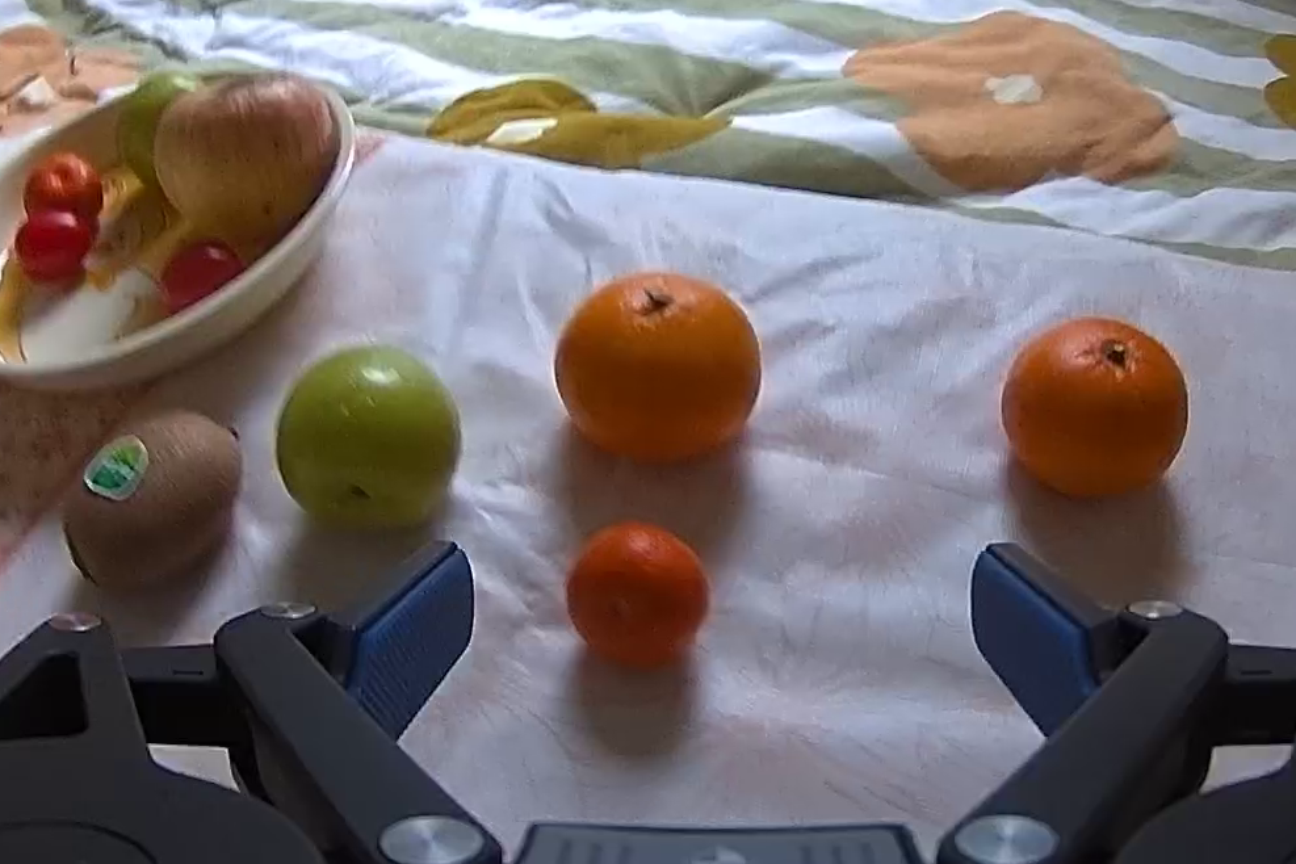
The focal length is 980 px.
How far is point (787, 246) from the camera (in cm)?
36.7
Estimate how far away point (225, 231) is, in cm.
33.9
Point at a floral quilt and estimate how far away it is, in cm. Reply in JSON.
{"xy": [961, 43], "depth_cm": 84.5}
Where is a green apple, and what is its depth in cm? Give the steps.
Position in the image: (370, 428)
Edges: (368, 345), (368, 527)
Size in the image = 527 − 345 = 182 px
Actual size ≈ 5.1 cm
Depth = focal length × actual size / size in the image = 980 × 5.1 / 182 = 27.5 cm
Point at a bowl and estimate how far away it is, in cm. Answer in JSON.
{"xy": [114, 352], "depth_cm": 27.8}
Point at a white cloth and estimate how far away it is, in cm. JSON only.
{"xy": [837, 690], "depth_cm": 24.0}
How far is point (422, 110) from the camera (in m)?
0.798
